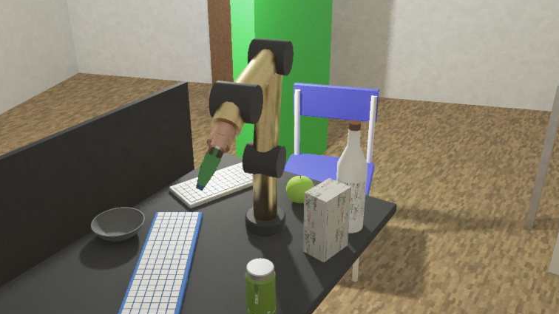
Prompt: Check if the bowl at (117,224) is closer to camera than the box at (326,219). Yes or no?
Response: no

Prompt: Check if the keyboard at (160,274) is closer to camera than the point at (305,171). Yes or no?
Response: yes

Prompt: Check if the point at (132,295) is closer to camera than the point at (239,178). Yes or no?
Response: yes

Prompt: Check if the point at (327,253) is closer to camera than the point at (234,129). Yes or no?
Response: no

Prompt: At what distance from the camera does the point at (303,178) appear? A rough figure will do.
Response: 1.5m

